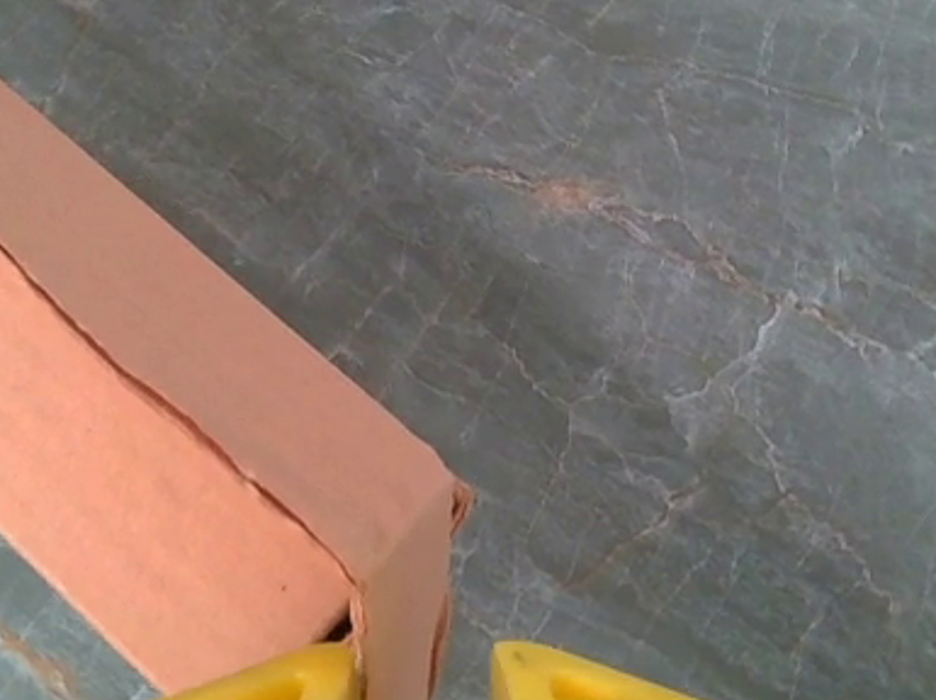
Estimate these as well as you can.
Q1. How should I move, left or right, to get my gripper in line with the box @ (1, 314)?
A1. left

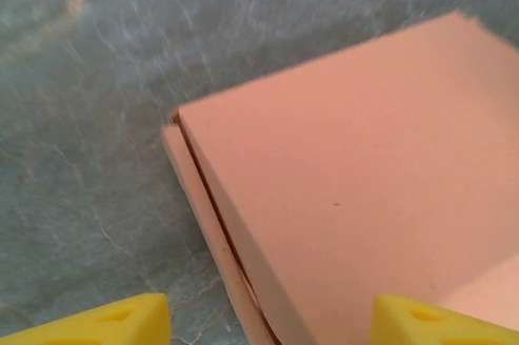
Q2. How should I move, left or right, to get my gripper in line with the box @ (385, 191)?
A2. right

